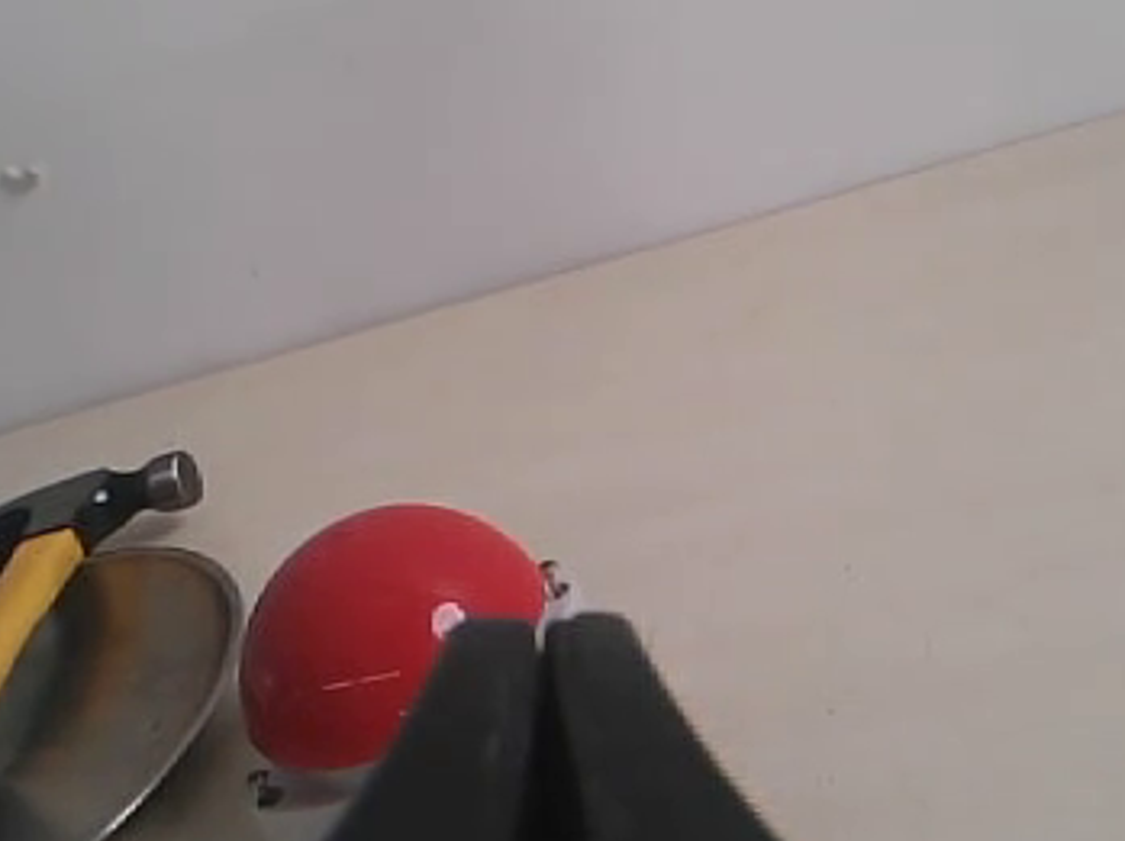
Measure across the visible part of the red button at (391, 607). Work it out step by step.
Actual size ≈ 8.9 cm
Endpoints: (249, 730), (491, 522)
Size in pixels = sqrt((491 - 249)^2 + (730 - 522)^2) = 319 px
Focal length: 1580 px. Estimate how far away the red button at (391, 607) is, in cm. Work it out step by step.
Distance = focal length * actual size / size in pixels = 1580 * 8.9 / 319 = 44.1 cm
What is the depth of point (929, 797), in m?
0.382
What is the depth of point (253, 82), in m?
0.707
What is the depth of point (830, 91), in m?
0.671
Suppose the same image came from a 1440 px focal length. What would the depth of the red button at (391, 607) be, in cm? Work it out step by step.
Distance = focal length * actual size / size in pixels = 1440 * 8.9 / 319 = 40.2 cm
